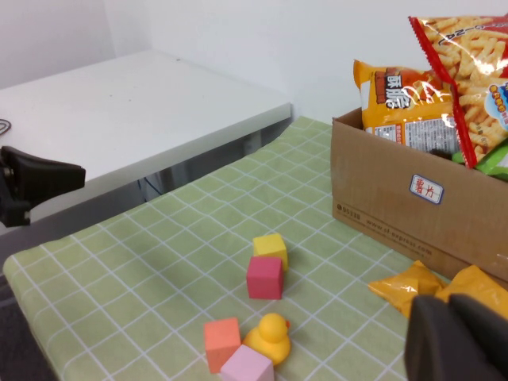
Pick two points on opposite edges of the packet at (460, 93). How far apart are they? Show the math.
Actual size ~ 13.6 cm
Edges: (458, 17), (463, 153)
Apparent size = sqrt((463 - 458)**2 + (153 - 17)**2) = 136 px
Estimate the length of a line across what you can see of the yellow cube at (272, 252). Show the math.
Actual size ~ 4.0 cm
Edges: (254, 255), (286, 251)
Apparent size = sqrt((286 - 254)**2 + (255 - 251)**2) = 32 px
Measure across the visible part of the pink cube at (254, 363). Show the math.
Actual size ~ 4.3 cm
Edges: (225, 363), (272, 363)
Apparent size = 272 - 225 = 47 px
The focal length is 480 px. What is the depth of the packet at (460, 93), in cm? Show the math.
Depth = focal length * actual size / apparent size = 480 * 13.6 / 136 = 48.0 cm
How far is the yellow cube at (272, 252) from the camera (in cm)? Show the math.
Depth = focal length * actual size / apparent size = 480 * 4.0 / 32 = 60.0 cm
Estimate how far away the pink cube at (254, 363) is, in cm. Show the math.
Depth = focal length * actual size / apparent size = 480 * 4.3 / 47 = 43.9 cm
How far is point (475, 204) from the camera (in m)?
0.50
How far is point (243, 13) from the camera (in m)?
1.00
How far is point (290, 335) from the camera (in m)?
0.52
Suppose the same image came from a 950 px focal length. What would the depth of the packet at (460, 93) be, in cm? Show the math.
Depth = focal length * actual size / apparent size = 950 * 13.6 / 136 = 95.0 cm
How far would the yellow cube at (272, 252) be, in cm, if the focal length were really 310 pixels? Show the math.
Depth = focal length * actual size / apparent size = 310 * 4.0 / 32 = 38.8 cm
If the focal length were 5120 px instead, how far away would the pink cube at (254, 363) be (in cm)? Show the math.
Depth = focal length * actual size / apparent size = 5120 * 4.3 / 47 = 468.4 cm
